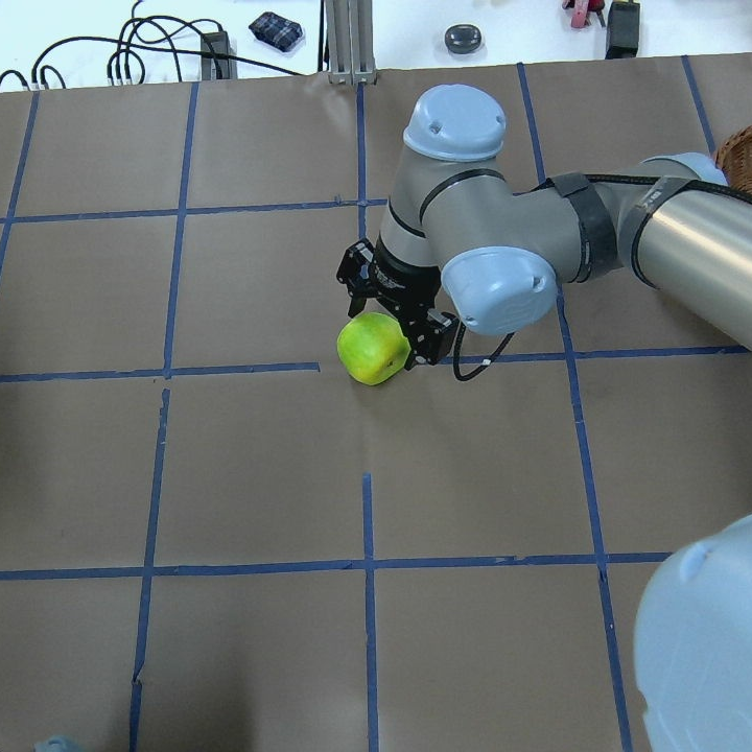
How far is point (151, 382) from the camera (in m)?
0.894
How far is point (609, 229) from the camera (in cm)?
53.7
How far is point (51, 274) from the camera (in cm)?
96.3
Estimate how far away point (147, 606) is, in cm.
77.8
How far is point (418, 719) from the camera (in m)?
0.717
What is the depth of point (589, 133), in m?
1.007
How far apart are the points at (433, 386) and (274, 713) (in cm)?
39.4
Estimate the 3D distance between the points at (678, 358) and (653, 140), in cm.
32.8
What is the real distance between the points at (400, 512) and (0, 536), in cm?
45.2
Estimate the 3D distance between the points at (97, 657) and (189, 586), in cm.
11.6
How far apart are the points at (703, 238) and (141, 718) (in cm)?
67.0
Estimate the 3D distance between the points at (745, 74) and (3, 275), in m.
1.065
